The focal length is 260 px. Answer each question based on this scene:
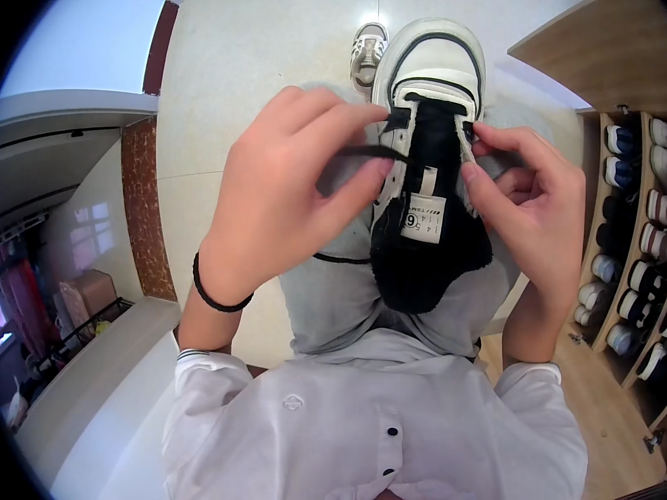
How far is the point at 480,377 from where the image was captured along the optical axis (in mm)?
260

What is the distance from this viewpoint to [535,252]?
12.7 centimetres

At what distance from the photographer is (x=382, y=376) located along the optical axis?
0.917 feet

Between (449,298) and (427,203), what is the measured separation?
0.136 metres

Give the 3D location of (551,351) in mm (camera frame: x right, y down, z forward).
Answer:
(273, 130, 219)

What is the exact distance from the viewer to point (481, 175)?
0.141m

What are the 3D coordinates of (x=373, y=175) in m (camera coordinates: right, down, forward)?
(0.023, -0.044, 0.146)

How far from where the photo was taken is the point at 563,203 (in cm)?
10.3

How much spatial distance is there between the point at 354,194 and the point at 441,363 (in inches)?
12.13

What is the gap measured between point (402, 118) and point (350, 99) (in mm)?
52

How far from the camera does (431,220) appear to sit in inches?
7.80

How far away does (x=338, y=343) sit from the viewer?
360mm

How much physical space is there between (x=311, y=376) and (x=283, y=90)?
281mm

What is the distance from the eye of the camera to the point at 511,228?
0.437 feet

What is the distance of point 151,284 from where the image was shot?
39.71 inches

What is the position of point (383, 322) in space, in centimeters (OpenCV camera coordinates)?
(7.7, 11.4, 38.7)
